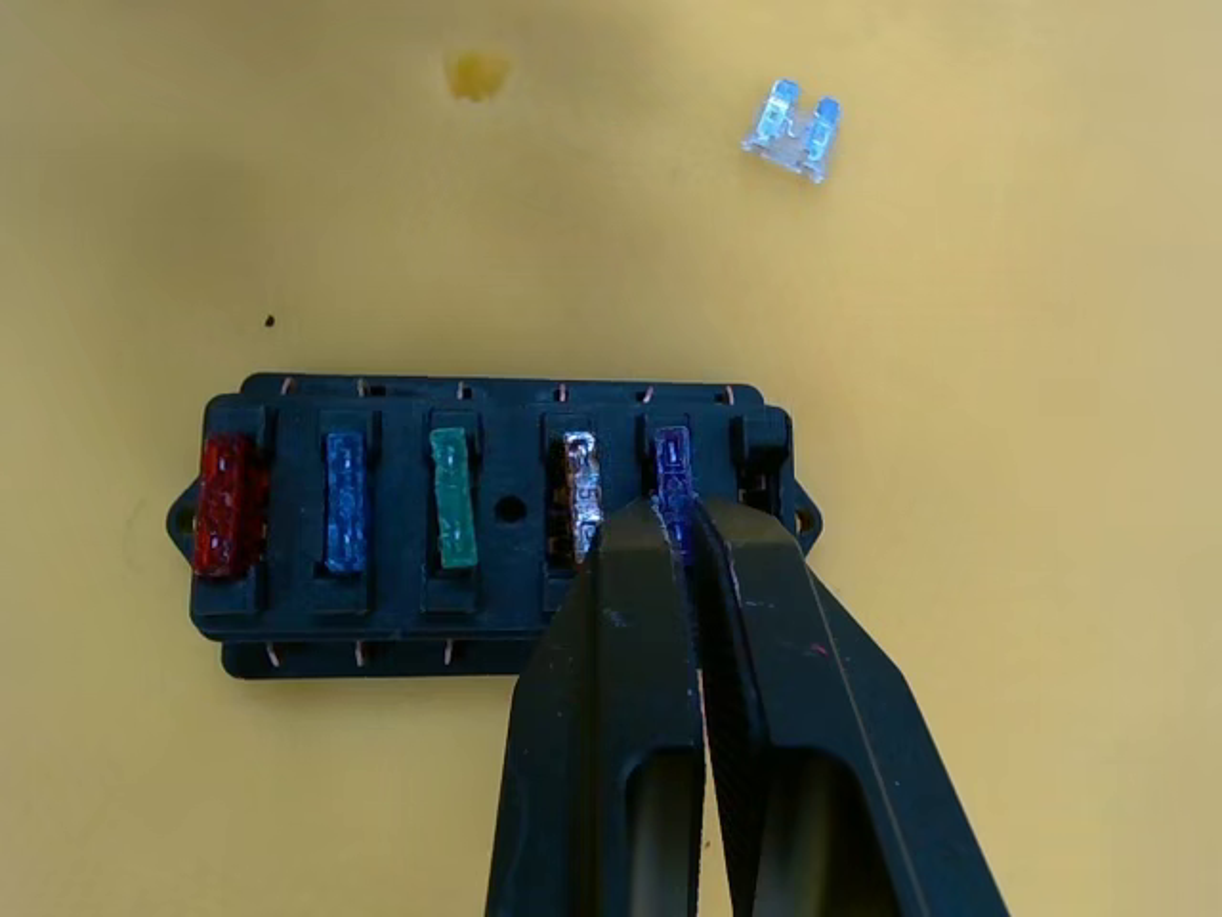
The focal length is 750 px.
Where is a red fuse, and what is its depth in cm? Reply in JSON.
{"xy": [228, 507], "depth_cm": 10.0}
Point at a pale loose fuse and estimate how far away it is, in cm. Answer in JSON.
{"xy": [797, 128], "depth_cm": 15.6}
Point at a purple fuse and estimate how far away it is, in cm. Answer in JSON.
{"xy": [671, 465], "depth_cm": 11.5}
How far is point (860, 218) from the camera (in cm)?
15.5
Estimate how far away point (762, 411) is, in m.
0.12
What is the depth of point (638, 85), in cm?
15.4
